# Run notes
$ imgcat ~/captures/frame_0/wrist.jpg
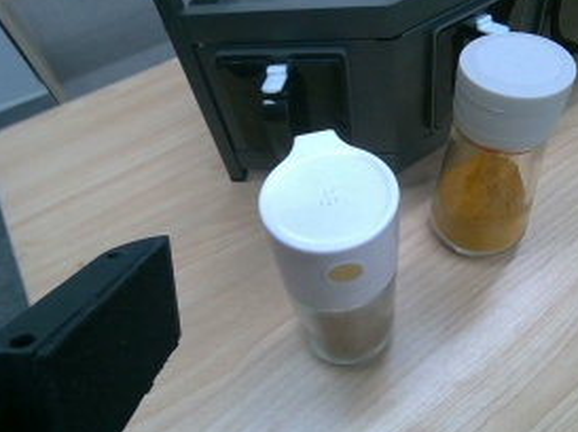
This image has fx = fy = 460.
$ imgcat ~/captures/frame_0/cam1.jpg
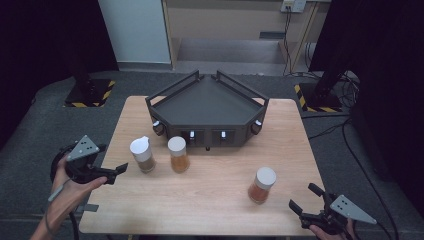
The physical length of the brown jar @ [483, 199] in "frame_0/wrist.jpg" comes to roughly 17.2 cm.
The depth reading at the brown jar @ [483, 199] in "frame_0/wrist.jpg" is 33.4 cm.
